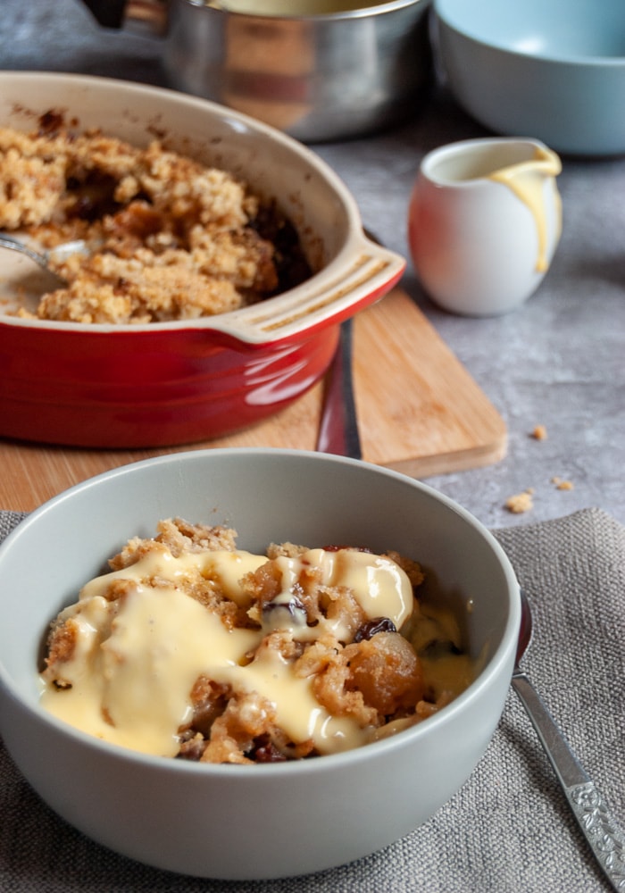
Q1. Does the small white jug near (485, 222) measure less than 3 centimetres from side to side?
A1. no

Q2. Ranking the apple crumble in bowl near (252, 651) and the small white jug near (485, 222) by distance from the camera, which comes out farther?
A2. small white jug

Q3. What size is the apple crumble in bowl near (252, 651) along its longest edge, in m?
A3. 0.117

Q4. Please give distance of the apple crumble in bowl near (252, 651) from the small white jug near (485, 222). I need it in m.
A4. 0.287

